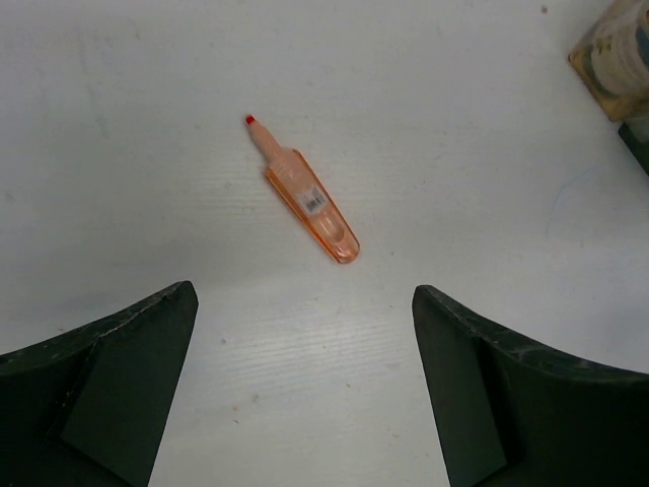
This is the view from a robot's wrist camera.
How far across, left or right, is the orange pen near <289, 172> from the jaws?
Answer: 1.3 centimetres left
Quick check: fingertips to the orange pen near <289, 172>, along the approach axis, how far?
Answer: 11.6 centimetres
